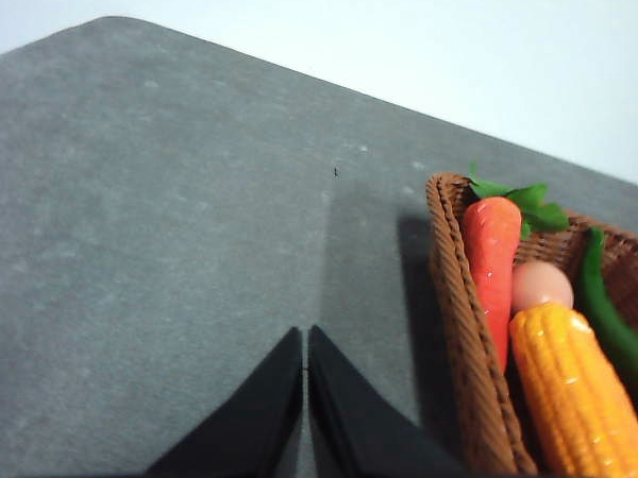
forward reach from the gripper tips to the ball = 18.3 cm
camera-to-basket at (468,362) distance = 22.5 cm
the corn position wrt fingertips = 13.1 cm right, 9.2 cm down, 8.9 cm forward
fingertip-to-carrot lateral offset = 12.1 cm right
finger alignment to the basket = 7.5 cm right, 6.9 cm down
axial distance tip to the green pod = 20.2 cm
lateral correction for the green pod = right
